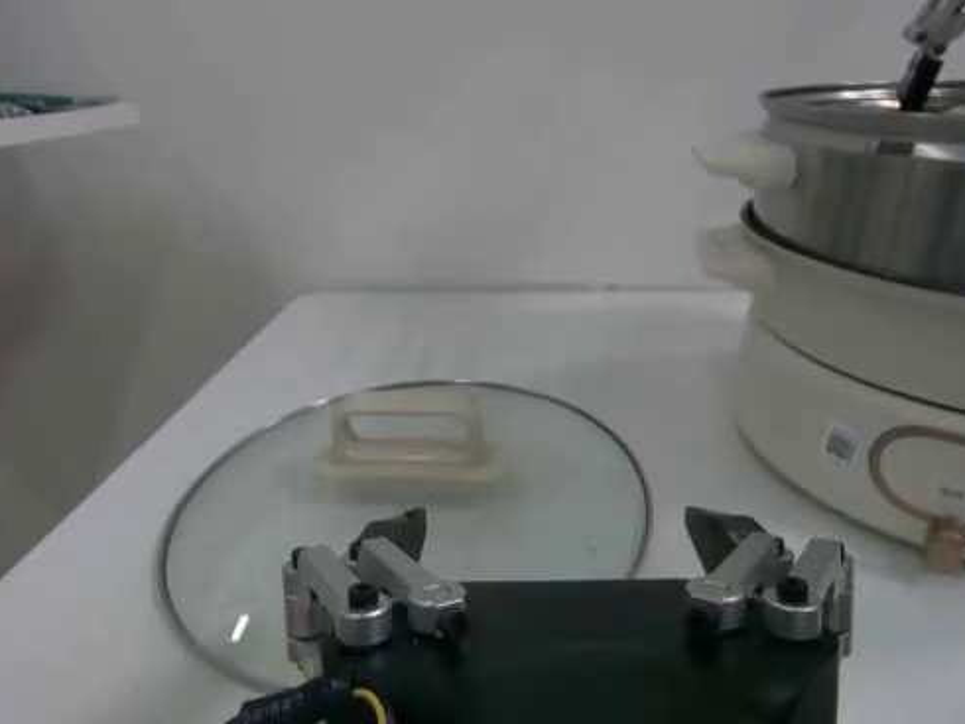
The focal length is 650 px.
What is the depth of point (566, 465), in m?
0.42
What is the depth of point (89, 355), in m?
0.80
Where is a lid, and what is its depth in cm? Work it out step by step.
Pixel: (485, 453)
Edge pixels: (161, 591), (621, 441)
Apparent size = sqrt((621 - 161)^2 + (591 - 441)^2) = 484 px
True size: about 28.7 cm
Depth = focal length * true size / apparent size = 650 * 28.7 / 484 = 38.5 cm
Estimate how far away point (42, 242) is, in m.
0.73
